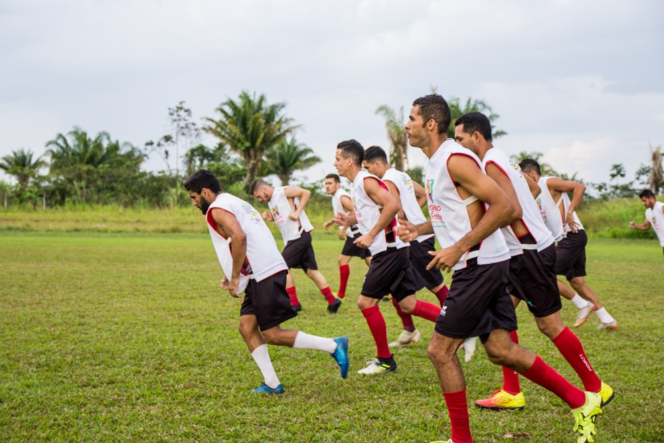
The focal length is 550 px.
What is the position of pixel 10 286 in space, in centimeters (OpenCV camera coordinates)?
(-599, 121, 1030)

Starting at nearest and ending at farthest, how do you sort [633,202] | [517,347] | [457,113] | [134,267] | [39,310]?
1. [517,347]
2. [39,310]
3. [134,267]
4. [633,202]
5. [457,113]

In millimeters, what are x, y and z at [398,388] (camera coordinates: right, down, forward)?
(587, 1473, 4859)

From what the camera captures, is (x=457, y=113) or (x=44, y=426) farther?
(x=457, y=113)

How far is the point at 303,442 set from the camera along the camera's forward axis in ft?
12.2

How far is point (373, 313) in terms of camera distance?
5.52m

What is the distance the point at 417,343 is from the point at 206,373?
2574 millimetres

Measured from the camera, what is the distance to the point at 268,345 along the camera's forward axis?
21.6 ft

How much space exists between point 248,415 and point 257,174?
118 feet

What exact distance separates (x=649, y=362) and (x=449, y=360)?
3.24 m

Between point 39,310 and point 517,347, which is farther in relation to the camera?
point 39,310

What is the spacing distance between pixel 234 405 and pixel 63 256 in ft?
43.7

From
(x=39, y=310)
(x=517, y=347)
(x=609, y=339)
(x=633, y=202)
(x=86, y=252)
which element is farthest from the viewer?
(x=633, y=202)

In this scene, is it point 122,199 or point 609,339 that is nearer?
point 609,339

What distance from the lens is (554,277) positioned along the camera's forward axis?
438 centimetres

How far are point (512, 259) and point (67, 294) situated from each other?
26.4 feet

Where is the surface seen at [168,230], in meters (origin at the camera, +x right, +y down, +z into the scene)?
(-8.97, 0.51, 30.25)

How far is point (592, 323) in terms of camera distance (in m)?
7.67

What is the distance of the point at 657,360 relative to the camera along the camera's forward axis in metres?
5.65

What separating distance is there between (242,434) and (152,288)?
7140 millimetres

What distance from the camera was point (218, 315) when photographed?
809 cm

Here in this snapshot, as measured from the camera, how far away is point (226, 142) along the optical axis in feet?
126

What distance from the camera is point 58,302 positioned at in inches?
348
